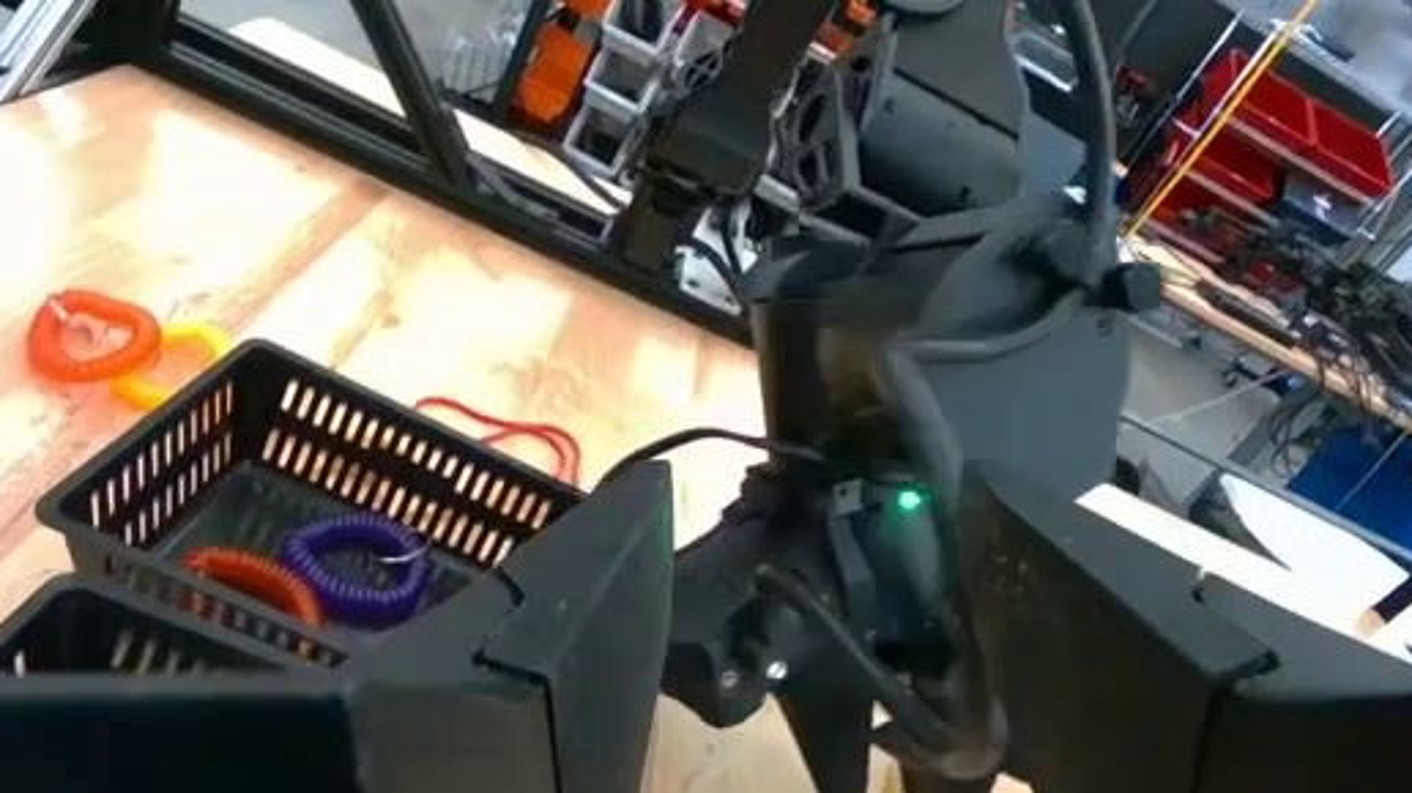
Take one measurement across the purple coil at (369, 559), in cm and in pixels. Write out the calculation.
Physical size ≈ 4.3 cm
Endpoints: (320, 602), (406, 529)
Size in pixels = √((406 − 320)² + (602 − 529)²) = 113 px
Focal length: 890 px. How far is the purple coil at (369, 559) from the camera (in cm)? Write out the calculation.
Depth = focal length × physical size / size in pixels = 890 × 4.3 / 113 = 33.9 cm
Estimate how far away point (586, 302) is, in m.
0.605
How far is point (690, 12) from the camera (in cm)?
226.1
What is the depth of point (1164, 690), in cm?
6.4
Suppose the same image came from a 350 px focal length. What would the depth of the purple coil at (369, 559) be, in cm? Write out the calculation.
Depth = focal length × physical size / size in pixels = 350 × 4.3 / 113 = 13.3 cm
